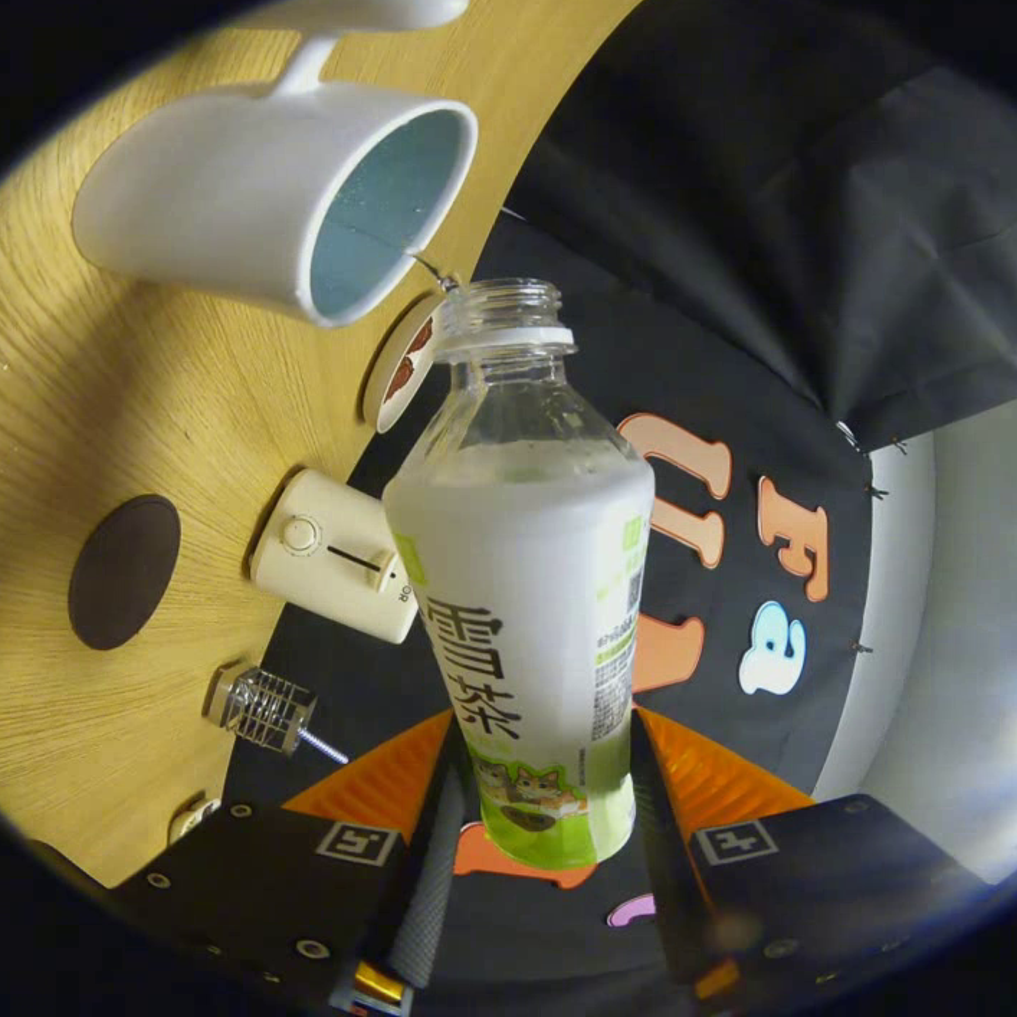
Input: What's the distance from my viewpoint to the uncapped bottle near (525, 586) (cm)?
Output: 8.0 centimetres.
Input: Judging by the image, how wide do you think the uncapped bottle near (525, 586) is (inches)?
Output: 1.9 inches.
